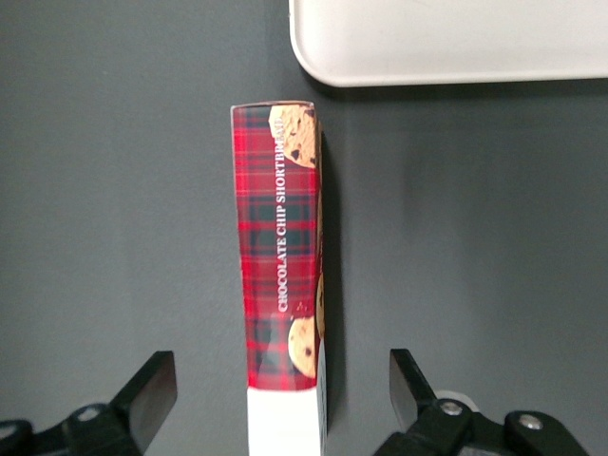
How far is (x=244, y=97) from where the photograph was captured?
25.1cm

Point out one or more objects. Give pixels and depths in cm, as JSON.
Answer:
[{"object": "red cookie box", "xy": [280, 256], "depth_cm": 17.6}]

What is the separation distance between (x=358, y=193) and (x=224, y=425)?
0.673 feet

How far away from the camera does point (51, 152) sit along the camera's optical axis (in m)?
0.26

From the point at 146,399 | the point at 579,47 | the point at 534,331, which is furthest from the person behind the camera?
the point at 534,331

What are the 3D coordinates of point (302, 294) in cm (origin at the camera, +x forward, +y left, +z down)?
(17.9, 0.2, 3.0)

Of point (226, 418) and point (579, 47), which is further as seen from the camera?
point (226, 418)

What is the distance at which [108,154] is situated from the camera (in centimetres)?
26.0

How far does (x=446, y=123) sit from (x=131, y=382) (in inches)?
9.20

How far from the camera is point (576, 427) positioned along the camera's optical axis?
0.899 ft

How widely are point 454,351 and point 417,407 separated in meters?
0.18

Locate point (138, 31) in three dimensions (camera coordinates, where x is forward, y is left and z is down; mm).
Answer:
(247, 114, -136)

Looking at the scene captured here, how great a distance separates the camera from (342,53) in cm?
24.0

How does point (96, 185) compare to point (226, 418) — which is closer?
point (96, 185)

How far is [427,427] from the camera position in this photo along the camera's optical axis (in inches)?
3.72

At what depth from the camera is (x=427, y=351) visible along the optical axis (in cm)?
27.0

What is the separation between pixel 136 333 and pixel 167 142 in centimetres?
14.5

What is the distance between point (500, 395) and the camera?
0.27 meters
